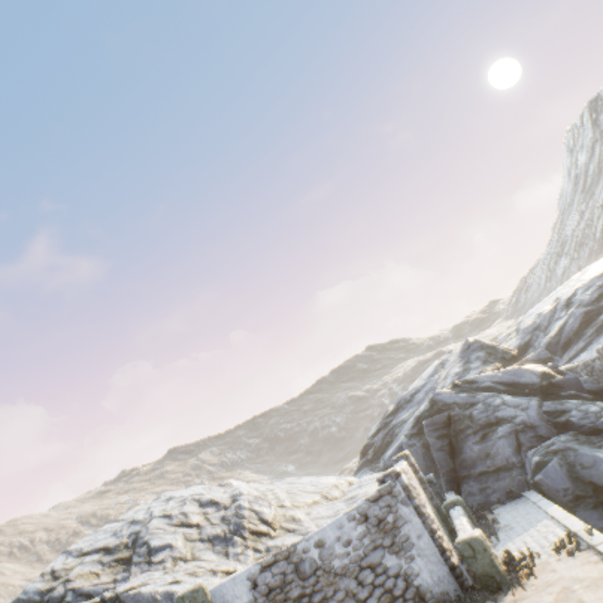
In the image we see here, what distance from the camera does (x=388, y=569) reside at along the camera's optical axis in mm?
12346

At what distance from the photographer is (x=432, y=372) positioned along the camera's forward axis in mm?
32418

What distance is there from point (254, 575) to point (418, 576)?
13.3ft

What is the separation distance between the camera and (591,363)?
21.4 meters

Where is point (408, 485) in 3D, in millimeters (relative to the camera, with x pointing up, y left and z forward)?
(-4793, -2635, 13470)

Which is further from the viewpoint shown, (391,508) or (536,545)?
(536,545)

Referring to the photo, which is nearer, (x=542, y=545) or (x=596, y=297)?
(x=542, y=545)

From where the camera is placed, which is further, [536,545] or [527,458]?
[527,458]

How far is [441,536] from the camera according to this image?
1322 cm

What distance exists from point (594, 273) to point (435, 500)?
21.3m

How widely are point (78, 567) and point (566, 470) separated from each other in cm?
1800

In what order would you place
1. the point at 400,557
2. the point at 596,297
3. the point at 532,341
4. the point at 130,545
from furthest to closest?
the point at 532,341, the point at 596,297, the point at 130,545, the point at 400,557

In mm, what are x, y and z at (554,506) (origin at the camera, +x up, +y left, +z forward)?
(-6079, -7360, 16059)

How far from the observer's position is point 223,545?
17.8 m

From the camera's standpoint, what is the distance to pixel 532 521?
640 inches

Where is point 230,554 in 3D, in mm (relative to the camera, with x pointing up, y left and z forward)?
(-8821, 2667, 17240)

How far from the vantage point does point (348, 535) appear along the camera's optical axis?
40.7 ft

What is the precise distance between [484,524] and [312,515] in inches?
249

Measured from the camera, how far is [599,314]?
28843 millimetres

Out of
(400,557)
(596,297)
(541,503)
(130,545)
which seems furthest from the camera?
(596,297)

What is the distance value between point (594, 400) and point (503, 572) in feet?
37.1

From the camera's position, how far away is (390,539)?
12.7m

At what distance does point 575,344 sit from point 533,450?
10900 mm
